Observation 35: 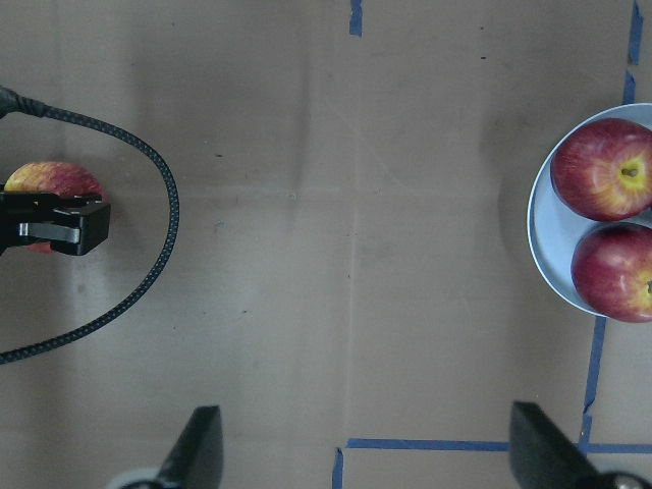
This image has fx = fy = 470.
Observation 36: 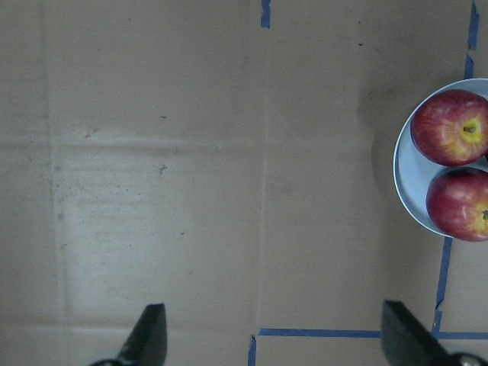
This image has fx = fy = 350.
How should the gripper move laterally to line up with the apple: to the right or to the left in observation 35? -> right
